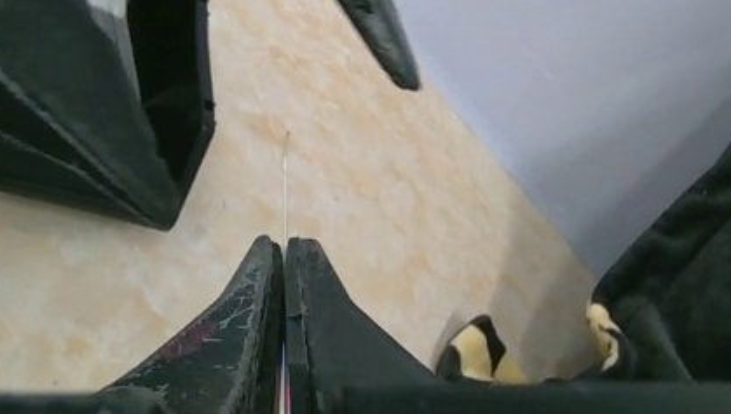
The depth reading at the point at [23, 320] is 15.1 in.
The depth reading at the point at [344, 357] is 3.4 in.
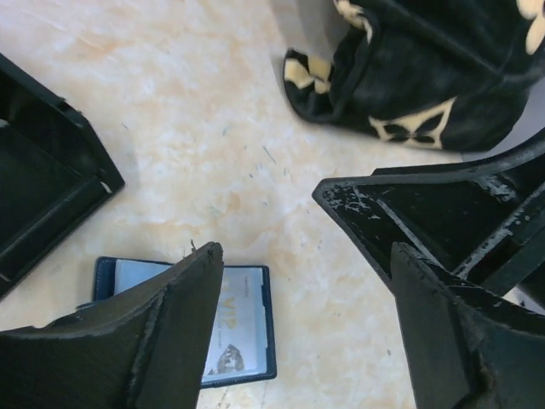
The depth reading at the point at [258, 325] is 13.3 in.
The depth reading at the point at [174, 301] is 4.1 in.
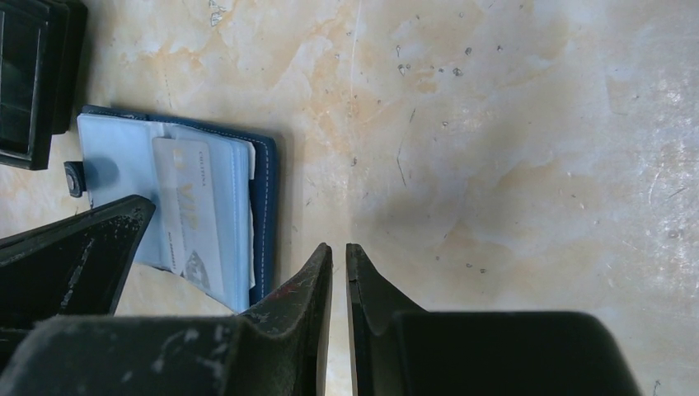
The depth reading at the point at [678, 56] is 3.9 in.
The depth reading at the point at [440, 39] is 5.0 in.
